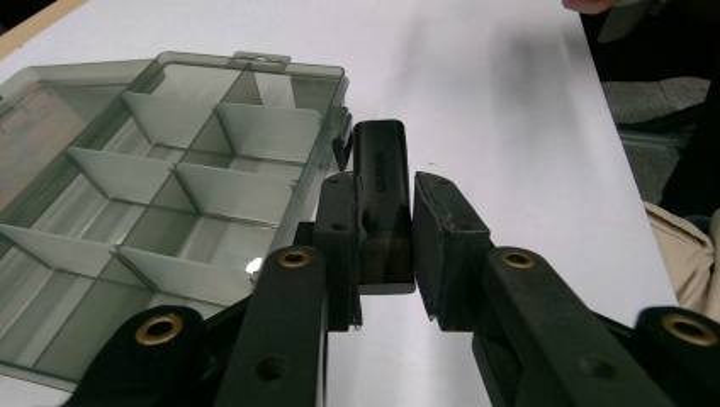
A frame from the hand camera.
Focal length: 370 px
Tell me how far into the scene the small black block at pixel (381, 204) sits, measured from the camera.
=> 10.2 cm
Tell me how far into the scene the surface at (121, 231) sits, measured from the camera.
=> 20.9 cm
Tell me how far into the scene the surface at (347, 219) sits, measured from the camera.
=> 8.2 cm
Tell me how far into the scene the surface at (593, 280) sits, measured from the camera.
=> 18.4 cm
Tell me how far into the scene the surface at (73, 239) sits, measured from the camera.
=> 15.4 cm
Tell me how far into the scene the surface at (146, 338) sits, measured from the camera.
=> 5.8 cm
